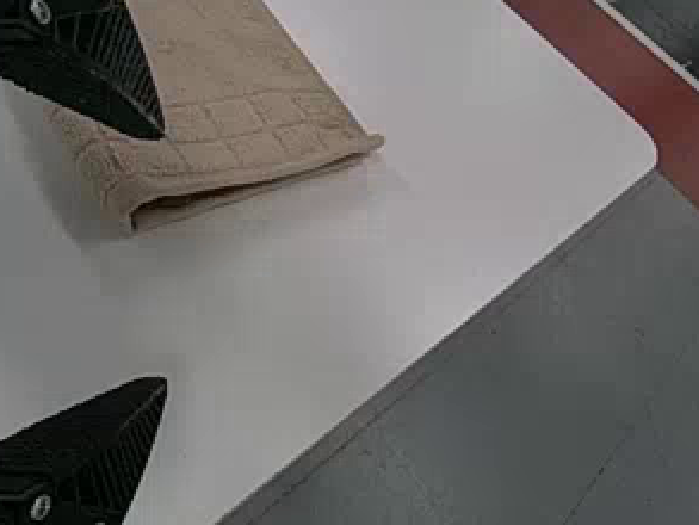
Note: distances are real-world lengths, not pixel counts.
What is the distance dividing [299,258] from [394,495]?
902 millimetres

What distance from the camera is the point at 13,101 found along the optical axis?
27.7cm

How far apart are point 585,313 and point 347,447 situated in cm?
81.1

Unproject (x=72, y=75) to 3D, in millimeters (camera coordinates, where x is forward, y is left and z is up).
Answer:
(160, 85, 58)

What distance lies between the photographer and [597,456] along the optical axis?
3.996 feet

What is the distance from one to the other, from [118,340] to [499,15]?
0.455 metres

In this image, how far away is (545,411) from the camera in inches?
48.79

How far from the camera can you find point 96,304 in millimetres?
236

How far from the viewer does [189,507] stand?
0.674 ft

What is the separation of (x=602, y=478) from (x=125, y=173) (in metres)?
1.299

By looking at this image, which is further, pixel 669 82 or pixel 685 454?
pixel 669 82

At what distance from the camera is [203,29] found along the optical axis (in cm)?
35.4

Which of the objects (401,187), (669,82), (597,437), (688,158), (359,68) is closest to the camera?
(401,187)

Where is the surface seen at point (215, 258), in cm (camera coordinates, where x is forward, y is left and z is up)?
(26.6, 6.8, 0.2)

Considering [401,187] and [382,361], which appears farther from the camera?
[401,187]

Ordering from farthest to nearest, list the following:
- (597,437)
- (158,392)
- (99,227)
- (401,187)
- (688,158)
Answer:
1. (688,158)
2. (597,437)
3. (401,187)
4. (99,227)
5. (158,392)

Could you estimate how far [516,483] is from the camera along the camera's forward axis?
44.37 inches

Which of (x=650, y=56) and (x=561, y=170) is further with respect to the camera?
(x=650, y=56)

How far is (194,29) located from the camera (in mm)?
351

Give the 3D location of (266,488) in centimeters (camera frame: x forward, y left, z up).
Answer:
(21.9, 3.5, -9.4)

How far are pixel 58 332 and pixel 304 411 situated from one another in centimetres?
11.1

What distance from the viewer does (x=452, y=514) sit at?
1055 mm

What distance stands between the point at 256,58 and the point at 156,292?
189 millimetres
